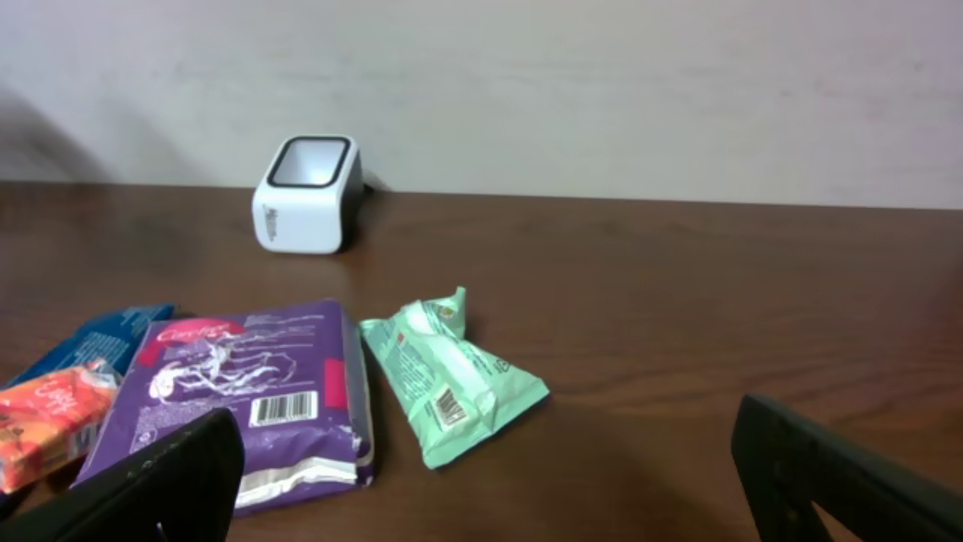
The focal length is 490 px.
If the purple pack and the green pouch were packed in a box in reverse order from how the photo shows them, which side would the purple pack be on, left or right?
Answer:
right
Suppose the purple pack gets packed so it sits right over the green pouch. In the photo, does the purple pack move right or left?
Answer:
right
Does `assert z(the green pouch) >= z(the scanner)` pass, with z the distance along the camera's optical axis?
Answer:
no
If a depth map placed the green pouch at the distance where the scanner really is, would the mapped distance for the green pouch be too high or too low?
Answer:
too high
